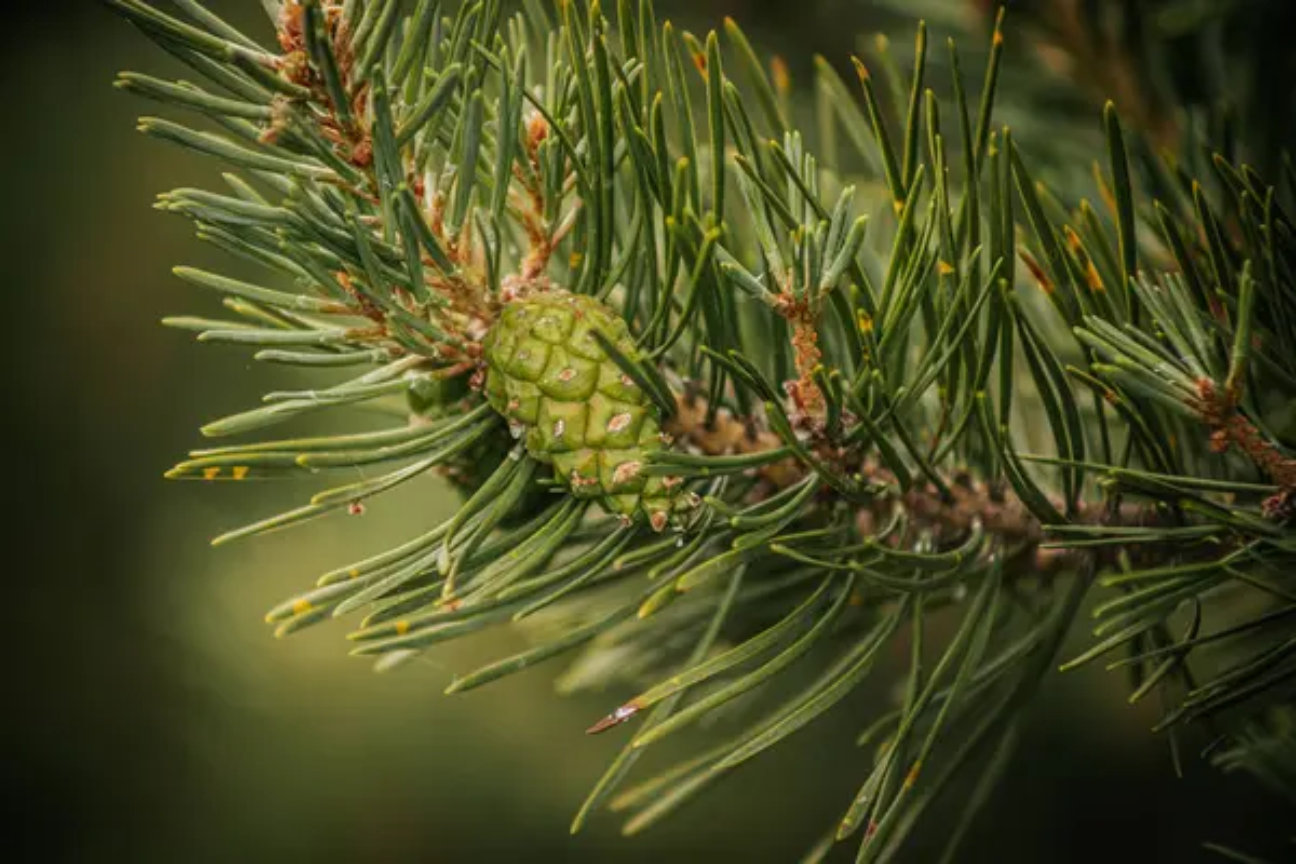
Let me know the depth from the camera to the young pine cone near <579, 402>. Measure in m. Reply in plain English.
From the lens, the young pine cone near <579, 402> is about 0.201 m away.
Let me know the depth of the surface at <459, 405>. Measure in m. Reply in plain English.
From the lens, the surface at <459, 405> is about 0.220 m away.
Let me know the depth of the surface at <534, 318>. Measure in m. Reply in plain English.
From the lens, the surface at <534, 318> is about 0.202 m away.
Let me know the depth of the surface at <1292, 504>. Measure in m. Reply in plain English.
From the lens, the surface at <1292, 504> is about 0.208 m away.
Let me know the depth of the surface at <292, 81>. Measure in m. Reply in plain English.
From the lens, the surface at <292, 81> is about 0.193 m away.
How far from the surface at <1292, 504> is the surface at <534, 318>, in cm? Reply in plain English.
A string stretched from the surface at <534, 318> to the surface at <1292, 504> would measure 10.6 cm.
